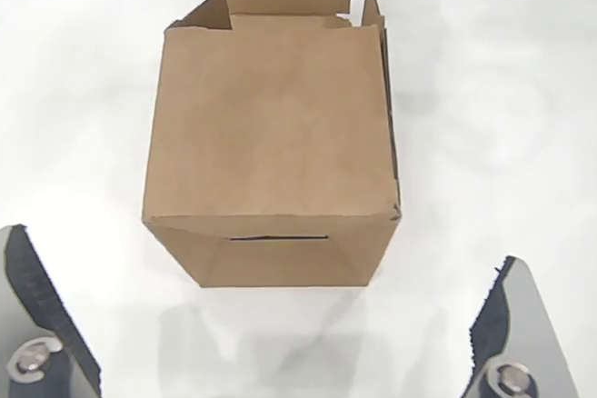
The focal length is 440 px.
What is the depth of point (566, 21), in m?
0.263
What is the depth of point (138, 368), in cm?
19.4
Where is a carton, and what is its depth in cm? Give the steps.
Position in the image: (273, 135)
Opposite edges: (152, 131), (393, 131)
Size in pixels = 393 - 152 = 241 px
True size: about 8.0 cm
Depth = focal length * true size / size in pixels = 440 * 8.0 / 241 = 14.6 cm
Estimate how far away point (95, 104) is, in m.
0.250
